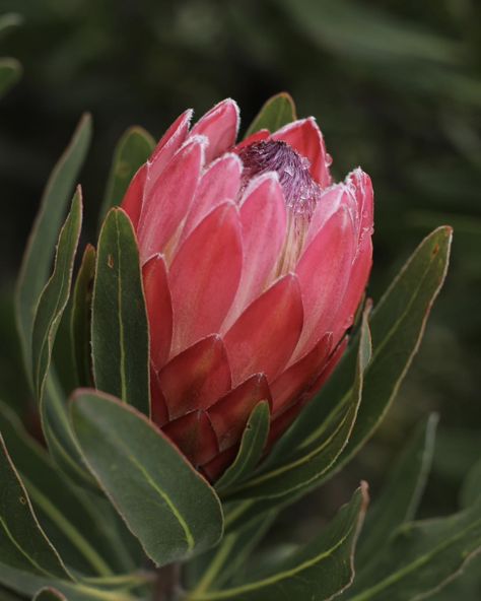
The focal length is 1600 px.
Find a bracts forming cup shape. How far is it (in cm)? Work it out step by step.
Pixel: (244, 276)
Endpoints: (216, 477), (262, 130)
Size in pixels = √((262 − 216)² + (477 − 130)²) = 350 px
Real size ≈ 9.0 cm
Distance from the camera = focal length × real size ÷ size in pixels = 1600 × 9.0 ÷ 350 = 41.1 cm
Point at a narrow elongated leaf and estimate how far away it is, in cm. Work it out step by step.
Pixel: (47, 235)
Endpoints: (28, 377), (85, 115)
Size in pixels = √((85 − 28)² + (377 − 115)²) = 268 px
Real size ≈ 8.3 cm
Distance from the camera = focal length × real size ÷ size in pixels = 1600 × 8.3 ÷ 268 = 49.6 cm
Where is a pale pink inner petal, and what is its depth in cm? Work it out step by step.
Pixel: (259, 239)
Endpoints: (224, 330), (271, 172)
Size in pixels = √((271 − 224)² + (330 − 172)²) = 165 px
Real size ≈ 4.1 cm
Distance from the camera = focal length × real size ÷ size in pixels = 1600 × 4.1 ÷ 165 = 39.8 cm
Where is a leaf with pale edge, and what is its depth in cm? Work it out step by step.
Pixel: (399, 493)
Endpoints: (358, 569), (435, 416)
Size in pixels = √((435 − 358)² + (569 − 416)²) = 171 px
Real size ≈ 5.6 cm
Distance from the camera = focal length × real size ÷ size in pixels = 1600 × 5.6 ÷ 171 = 52.4 cm
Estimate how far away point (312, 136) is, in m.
0.45
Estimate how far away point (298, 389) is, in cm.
42.8
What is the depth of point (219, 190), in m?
0.40
